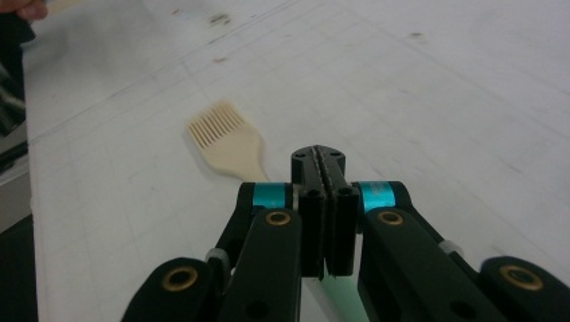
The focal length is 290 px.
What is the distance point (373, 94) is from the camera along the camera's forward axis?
0.171 metres

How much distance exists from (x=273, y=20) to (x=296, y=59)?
0.056 m

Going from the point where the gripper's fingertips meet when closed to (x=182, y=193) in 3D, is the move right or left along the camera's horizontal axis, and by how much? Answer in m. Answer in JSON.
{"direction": "left", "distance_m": 0.064}

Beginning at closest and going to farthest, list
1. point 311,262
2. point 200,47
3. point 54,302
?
point 311,262
point 54,302
point 200,47

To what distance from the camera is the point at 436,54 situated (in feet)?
0.591

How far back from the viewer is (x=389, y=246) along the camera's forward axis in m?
0.061

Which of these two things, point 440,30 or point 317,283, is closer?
point 317,283

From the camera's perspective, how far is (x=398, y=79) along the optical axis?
0.174 metres

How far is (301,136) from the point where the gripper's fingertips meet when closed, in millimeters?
55

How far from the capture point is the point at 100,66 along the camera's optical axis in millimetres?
242

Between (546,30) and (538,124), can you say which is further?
(546,30)

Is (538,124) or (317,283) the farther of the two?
(538,124)

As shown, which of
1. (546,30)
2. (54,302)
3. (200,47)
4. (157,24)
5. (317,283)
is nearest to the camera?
(317,283)

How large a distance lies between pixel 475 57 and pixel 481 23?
3.4cm

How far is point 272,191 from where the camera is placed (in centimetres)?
8.6

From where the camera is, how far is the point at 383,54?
0.189 metres

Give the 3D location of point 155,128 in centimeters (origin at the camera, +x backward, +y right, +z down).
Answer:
(-18.9, -8.4, -2.1)

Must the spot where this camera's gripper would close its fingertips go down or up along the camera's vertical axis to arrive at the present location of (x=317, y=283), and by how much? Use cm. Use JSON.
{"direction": "down", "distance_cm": 3.7}

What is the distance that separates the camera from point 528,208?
122 mm

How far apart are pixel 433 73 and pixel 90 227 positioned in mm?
212

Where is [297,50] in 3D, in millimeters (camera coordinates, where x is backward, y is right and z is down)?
(-207, 9, -78)

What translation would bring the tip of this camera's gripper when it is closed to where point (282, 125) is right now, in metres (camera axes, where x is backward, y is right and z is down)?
(-0.058, -0.010, -0.027)

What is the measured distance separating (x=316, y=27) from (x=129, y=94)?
147mm

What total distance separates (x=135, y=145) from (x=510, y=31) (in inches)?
9.63

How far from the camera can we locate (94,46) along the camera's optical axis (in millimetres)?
263

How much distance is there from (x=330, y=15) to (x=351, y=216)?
19.3cm

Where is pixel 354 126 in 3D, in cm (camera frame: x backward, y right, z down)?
(-16.1, 3.8, -1.9)
